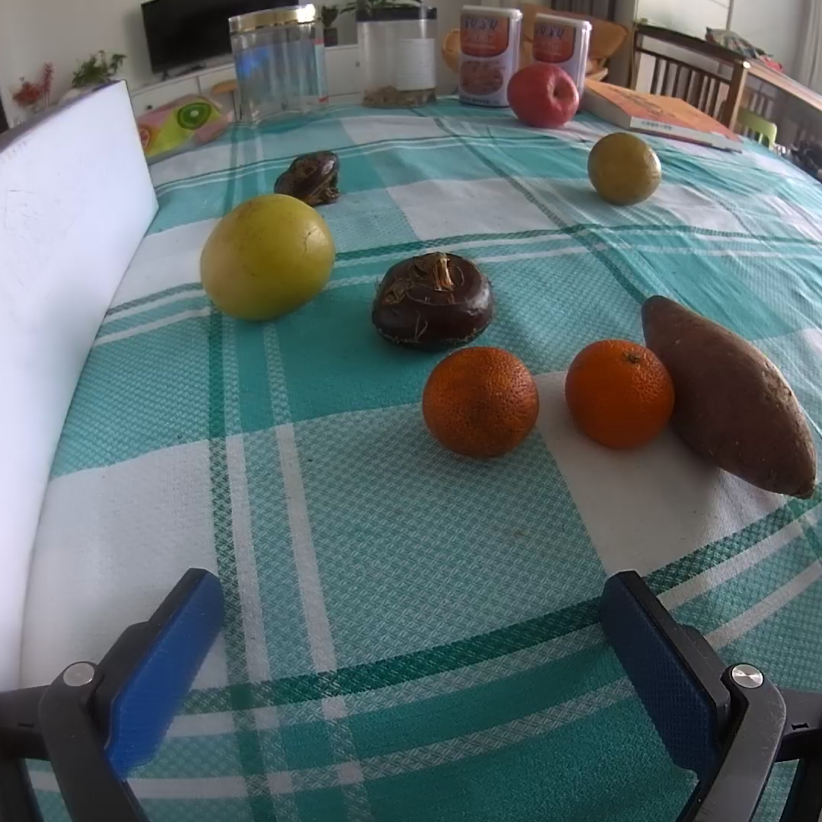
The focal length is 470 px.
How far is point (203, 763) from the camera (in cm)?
8.6
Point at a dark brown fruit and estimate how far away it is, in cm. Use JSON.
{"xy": [434, 301], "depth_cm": 15.1}
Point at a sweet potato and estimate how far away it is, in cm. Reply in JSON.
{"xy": [738, 415], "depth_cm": 11.7}
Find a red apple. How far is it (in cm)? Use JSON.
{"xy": [543, 95], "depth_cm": 32.9}
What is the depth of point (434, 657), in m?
0.105
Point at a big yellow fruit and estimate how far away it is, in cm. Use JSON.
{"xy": [269, 256], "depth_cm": 15.2}
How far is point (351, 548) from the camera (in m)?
0.123
